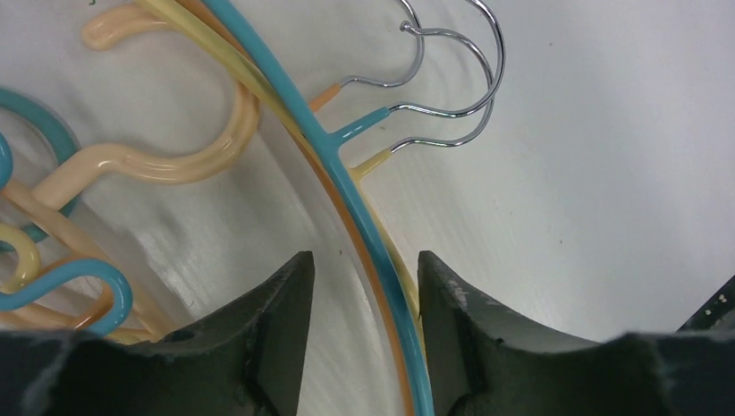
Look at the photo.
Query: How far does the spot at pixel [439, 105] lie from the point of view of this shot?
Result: 190 mm
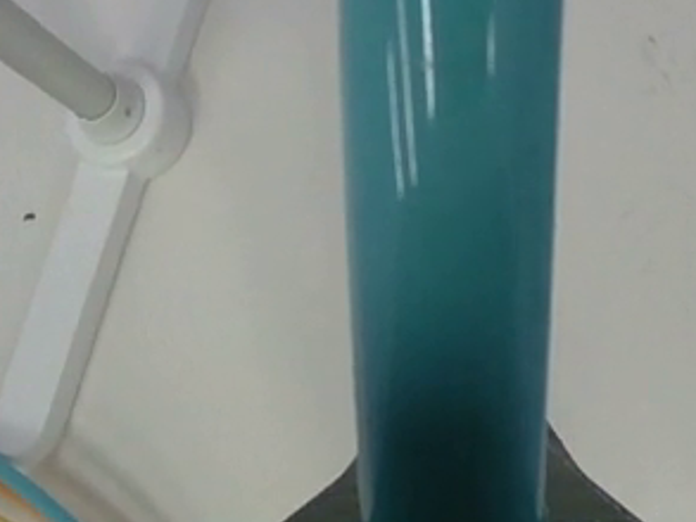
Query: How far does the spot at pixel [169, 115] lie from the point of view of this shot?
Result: 539 mm
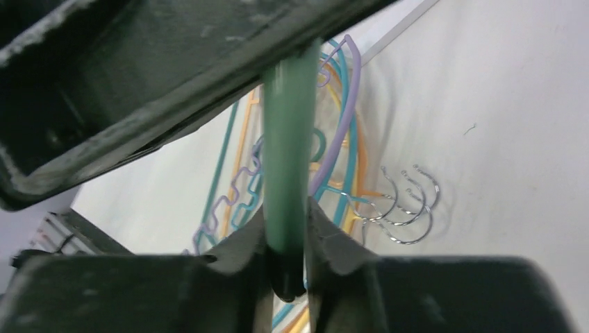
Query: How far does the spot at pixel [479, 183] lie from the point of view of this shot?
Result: 297 mm
